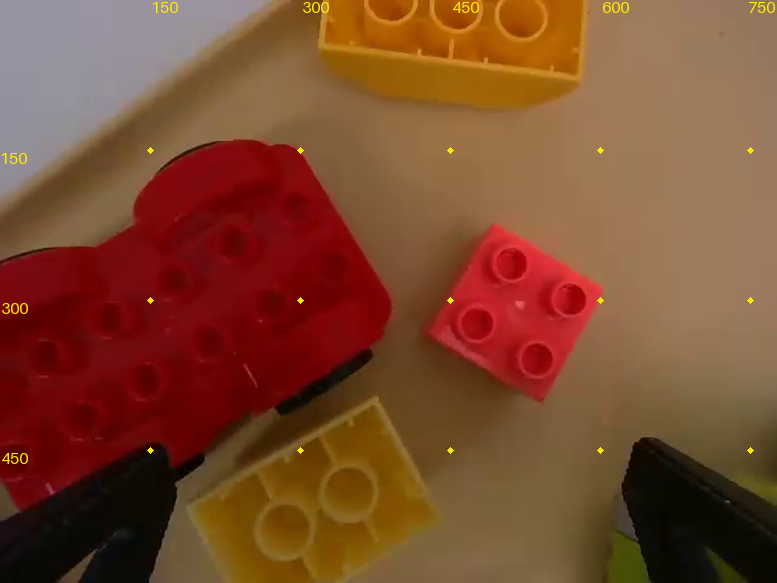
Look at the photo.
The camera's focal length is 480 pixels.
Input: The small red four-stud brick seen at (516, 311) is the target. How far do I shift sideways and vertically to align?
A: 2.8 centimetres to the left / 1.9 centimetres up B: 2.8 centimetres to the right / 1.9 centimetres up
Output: B
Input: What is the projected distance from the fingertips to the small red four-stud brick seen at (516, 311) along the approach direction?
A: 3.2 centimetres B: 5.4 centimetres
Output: A
